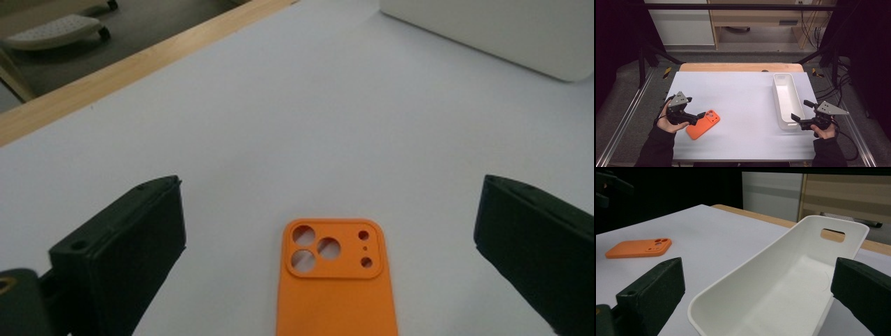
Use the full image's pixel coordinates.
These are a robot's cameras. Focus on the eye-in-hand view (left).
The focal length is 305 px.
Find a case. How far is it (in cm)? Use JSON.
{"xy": [336, 285], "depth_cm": 20.3}
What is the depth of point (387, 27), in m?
0.416
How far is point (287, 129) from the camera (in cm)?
30.8
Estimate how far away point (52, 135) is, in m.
0.318
